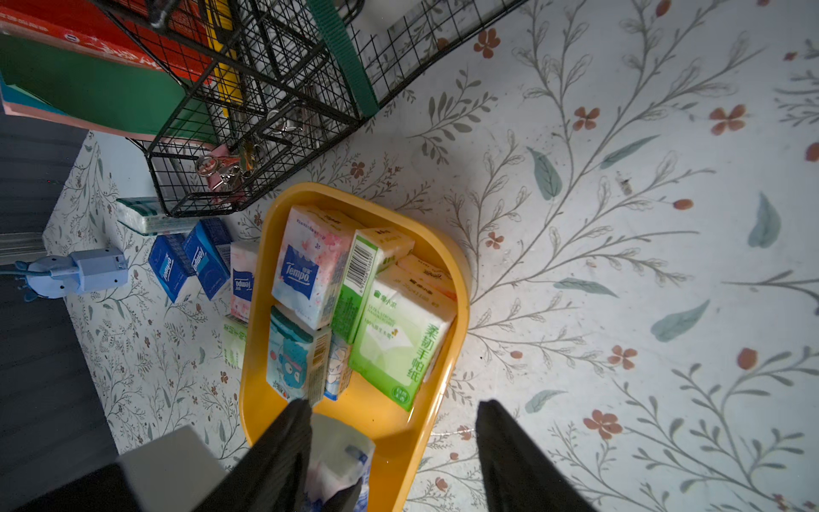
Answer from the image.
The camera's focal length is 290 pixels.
<question>Quick check: the teal cartoon pack seen at (297, 349) or the yellow tub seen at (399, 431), which is closer to the claw?</question>
<answer>teal cartoon pack</answer>
